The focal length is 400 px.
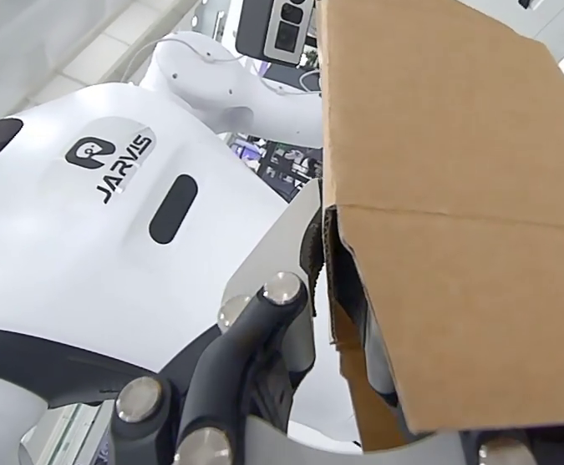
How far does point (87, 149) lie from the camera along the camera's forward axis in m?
0.35

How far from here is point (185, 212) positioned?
0.37m

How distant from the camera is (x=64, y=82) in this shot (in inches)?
181.83

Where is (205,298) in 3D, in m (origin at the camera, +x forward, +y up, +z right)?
(0.356, -0.056, -0.064)

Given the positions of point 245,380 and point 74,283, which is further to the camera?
point 74,283

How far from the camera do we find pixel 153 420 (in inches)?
2.72

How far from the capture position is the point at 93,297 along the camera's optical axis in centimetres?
32.4

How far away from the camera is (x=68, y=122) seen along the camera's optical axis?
37.0 centimetres

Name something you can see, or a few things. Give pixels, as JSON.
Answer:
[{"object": "carton", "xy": [482, 197]}]

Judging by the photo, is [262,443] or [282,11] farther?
[282,11]

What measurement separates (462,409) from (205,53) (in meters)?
0.54

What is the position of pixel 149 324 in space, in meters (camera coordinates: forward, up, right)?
(0.339, -0.071, -0.102)

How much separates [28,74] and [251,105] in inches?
195.68

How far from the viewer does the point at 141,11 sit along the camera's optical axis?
5012mm

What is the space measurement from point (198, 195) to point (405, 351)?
33.3 centimetres

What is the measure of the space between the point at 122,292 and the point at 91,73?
5.10m

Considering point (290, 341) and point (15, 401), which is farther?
point (15, 401)

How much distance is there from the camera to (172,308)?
345 millimetres
